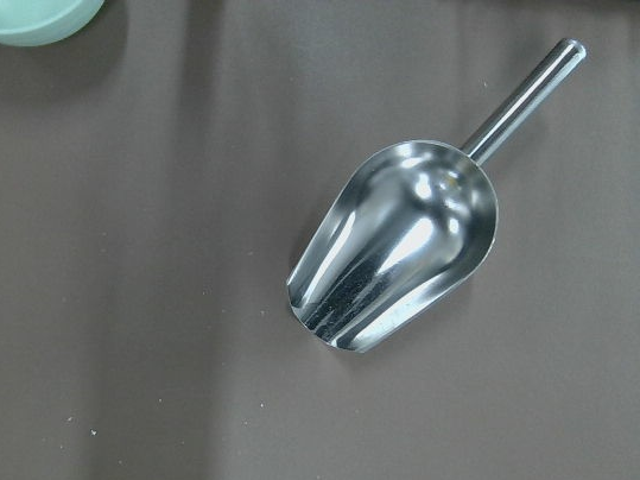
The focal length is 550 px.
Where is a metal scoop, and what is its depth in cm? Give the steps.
Location: (406, 232)
Edge pixels: (308, 327), (584, 50)
Apparent size = sqrt((584 - 308)^2 + (327 - 50)^2) = 391 px
Real size: about 24.0 cm
Depth = focal length * real size / apparent size = 550 * 24.0 / 391 = 33.8 cm
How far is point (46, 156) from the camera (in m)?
0.40
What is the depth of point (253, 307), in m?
0.38
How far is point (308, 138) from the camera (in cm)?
39.0
